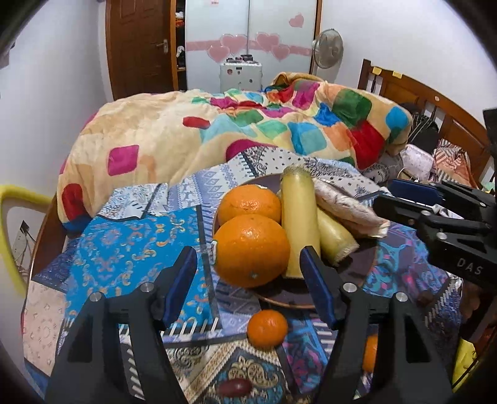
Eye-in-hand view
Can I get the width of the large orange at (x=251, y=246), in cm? ~5.7 cm.
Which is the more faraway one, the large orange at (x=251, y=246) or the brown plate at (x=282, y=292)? The brown plate.
